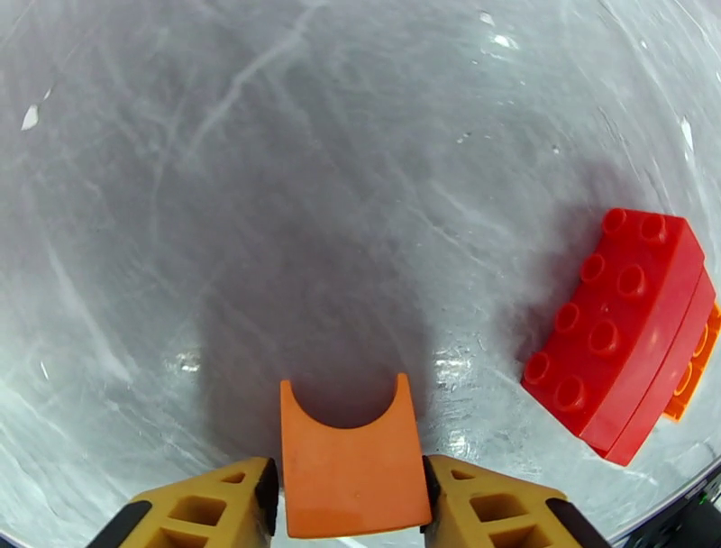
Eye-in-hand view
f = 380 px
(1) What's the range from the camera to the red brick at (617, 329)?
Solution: 0.074 m.
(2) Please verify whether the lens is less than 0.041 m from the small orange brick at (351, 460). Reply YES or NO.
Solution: NO.
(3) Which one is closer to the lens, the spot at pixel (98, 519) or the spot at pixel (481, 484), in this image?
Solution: The spot at pixel (481, 484).
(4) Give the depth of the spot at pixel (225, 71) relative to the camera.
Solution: 0.073 m.
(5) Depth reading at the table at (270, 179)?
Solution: 0.081 m.
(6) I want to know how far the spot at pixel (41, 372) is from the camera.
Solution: 0.083 m.
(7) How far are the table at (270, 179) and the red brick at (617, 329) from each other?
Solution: 0.091 m.
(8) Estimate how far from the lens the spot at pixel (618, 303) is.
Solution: 0.078 m.
